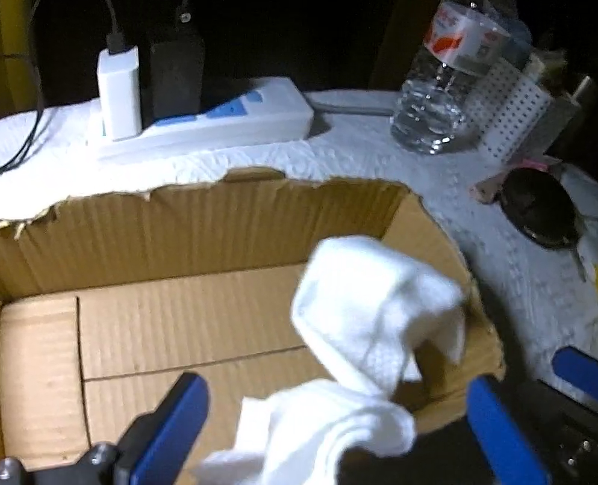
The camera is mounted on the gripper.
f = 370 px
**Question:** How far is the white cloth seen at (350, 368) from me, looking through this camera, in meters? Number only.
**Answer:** 0.150

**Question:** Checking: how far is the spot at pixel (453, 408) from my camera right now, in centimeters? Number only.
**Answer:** 14.6

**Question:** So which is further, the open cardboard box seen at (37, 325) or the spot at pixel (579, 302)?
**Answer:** spot at pixel (579, 302)

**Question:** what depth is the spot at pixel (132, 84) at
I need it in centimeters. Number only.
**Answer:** 21.7

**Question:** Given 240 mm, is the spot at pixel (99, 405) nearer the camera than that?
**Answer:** Yes.

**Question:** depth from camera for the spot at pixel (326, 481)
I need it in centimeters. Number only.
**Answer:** 7.9

